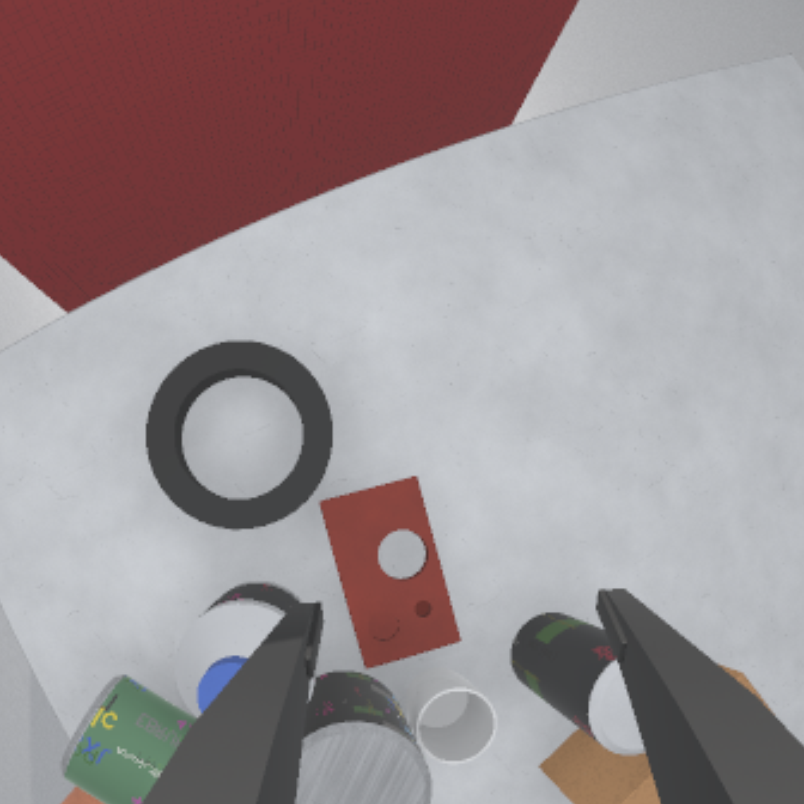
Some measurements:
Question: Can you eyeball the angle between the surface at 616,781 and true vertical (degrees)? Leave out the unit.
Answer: 0

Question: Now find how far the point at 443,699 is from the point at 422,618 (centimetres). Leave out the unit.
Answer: 5.7

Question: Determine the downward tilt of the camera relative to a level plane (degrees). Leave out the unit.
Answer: 78

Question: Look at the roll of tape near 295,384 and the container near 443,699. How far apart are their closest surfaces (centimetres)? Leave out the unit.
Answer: 12.6

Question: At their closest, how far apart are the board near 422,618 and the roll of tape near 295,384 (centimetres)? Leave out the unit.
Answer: 0.6

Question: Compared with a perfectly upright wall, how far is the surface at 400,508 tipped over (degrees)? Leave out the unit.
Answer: 90

